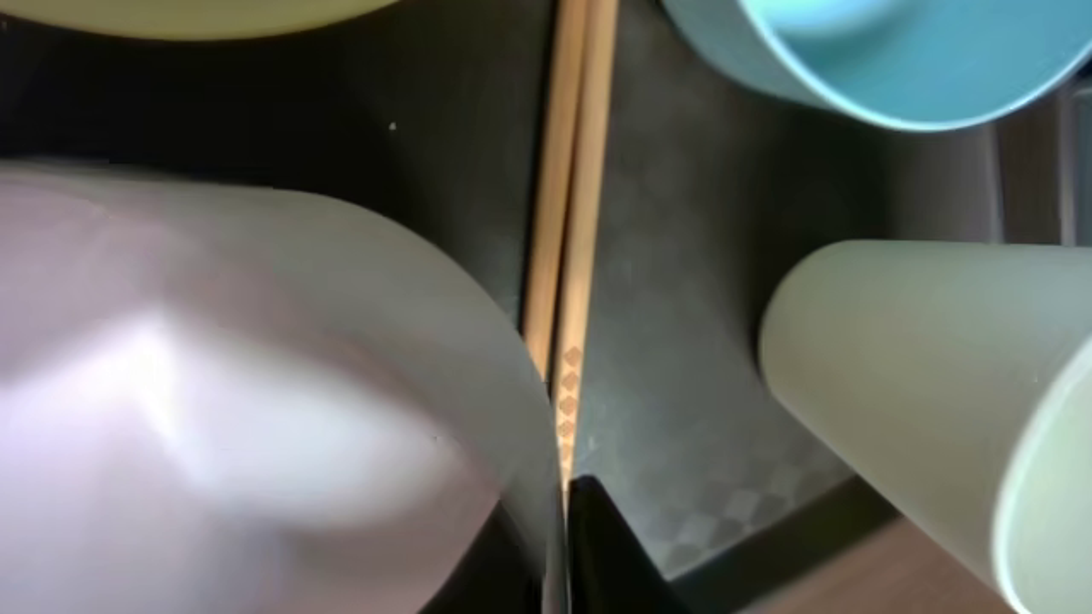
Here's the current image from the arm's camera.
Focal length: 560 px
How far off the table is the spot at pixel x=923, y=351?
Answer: It's 5.9 centimeters up.
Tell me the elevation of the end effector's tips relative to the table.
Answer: The tips are 5.9 centimeters up.
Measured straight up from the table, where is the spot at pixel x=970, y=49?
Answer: Its height is 3.2 centimeters.
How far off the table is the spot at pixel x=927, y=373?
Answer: It's 6.2 centimeters up.
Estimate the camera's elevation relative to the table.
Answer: The camera is at 13.9 centimeters.
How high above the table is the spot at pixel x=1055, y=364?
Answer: It's 8.1 centimeters up.
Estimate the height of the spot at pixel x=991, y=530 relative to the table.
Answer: It's 8.2 centimeters up.
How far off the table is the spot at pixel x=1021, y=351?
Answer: It's 7.5 centimeters up.
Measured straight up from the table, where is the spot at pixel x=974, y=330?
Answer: Its height is 6.6 centimeters.
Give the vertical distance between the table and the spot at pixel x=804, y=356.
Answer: Its height is 2.4 centimeters.
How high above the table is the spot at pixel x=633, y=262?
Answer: It's 0.0 centimeters up.
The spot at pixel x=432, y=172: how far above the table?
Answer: It's 0.0 centimeters up.
